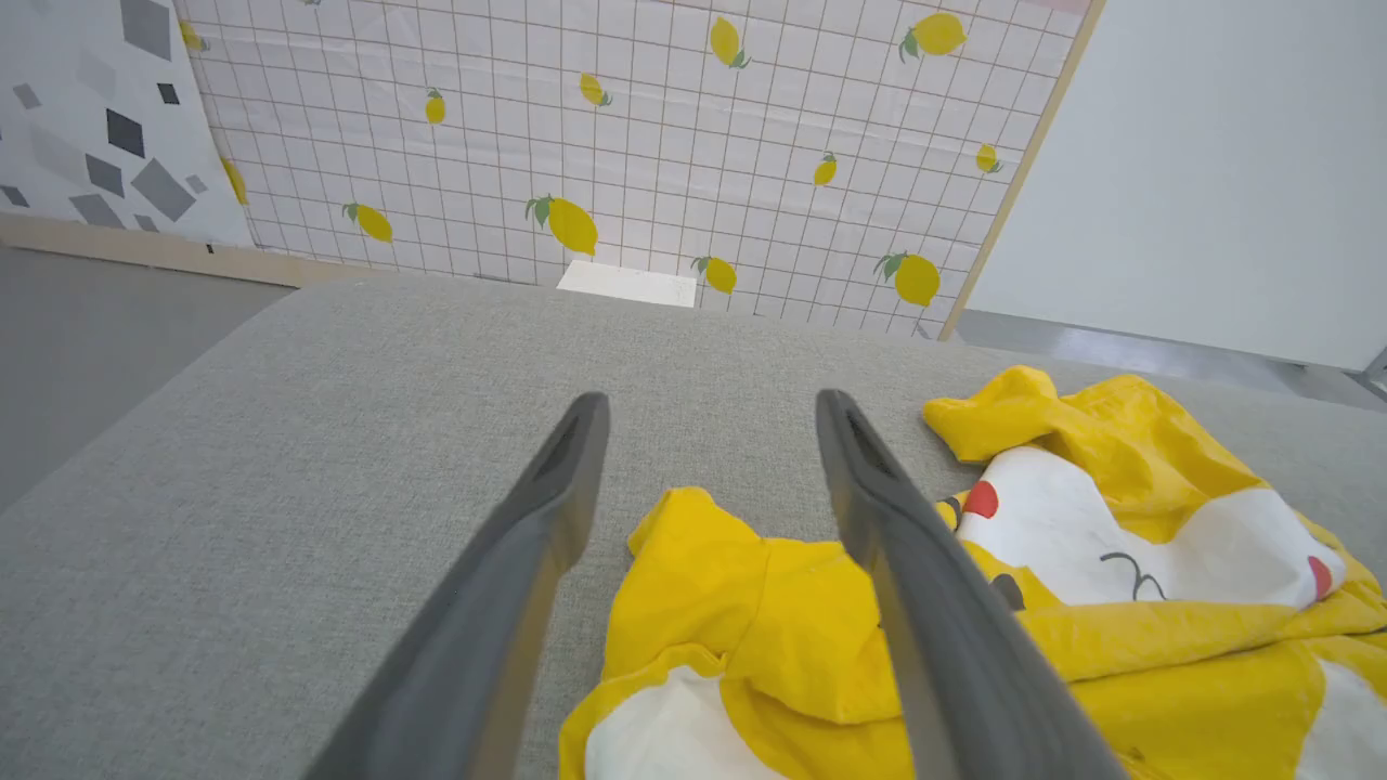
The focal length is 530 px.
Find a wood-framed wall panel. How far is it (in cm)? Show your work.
Location: (649, 130)
Edges: (237, 170), (1027, 170)
Size in the image = 1027 - 237 = 790 px
Real size ≈ 125.5 cm
Depth = focal length * real size / size in the image = 530 * 125.5 / 790 = 84.2 cm
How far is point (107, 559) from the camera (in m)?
0.202
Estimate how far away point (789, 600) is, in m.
0.190
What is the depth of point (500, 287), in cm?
42.6
